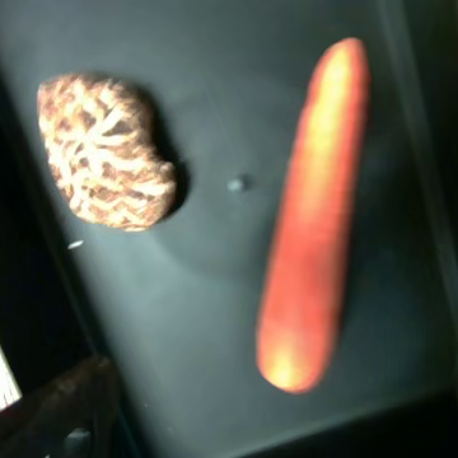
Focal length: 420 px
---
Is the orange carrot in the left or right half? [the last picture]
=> Right
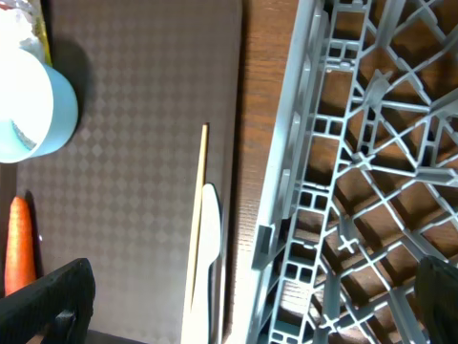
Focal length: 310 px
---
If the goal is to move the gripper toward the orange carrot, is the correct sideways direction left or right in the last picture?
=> Left
